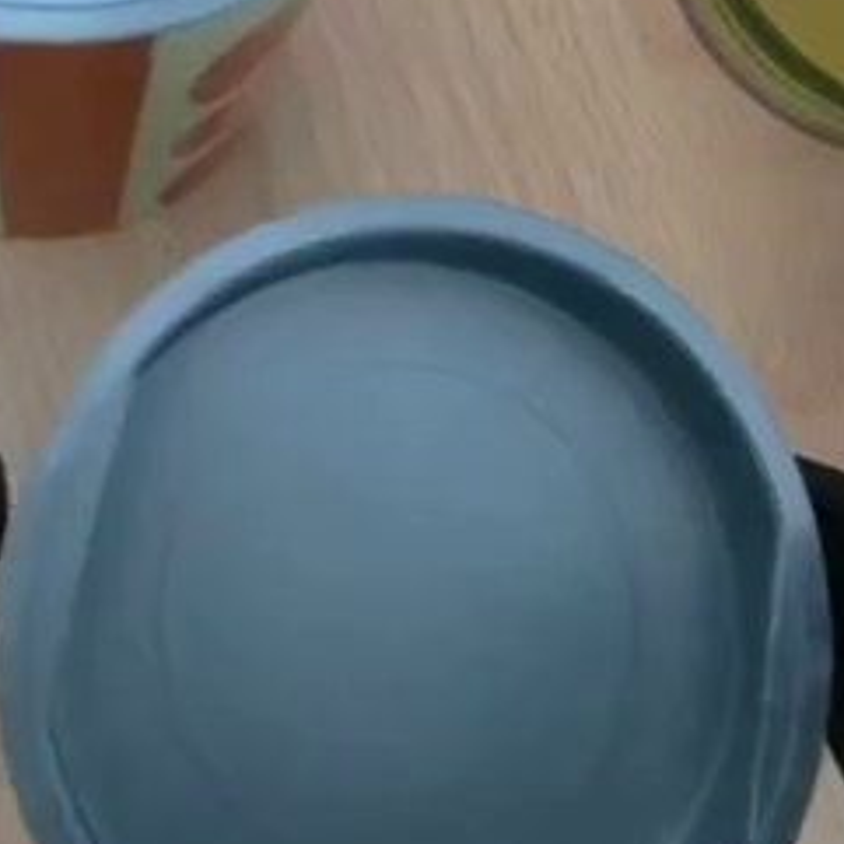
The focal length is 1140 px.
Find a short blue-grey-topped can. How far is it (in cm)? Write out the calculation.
Pixel: (411, 632)
Opposite edges: (5, 562), (817, 562)
Span in pixels = 817 - 5 = 812 px
Physical span ~ 6.4 cm
Distance = focal length * physical span / span in pixels = 1140 * 6.4 / 812 = 9.0 cm
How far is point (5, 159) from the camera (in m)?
0.114
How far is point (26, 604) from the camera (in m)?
0.084
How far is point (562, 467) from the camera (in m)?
0.094
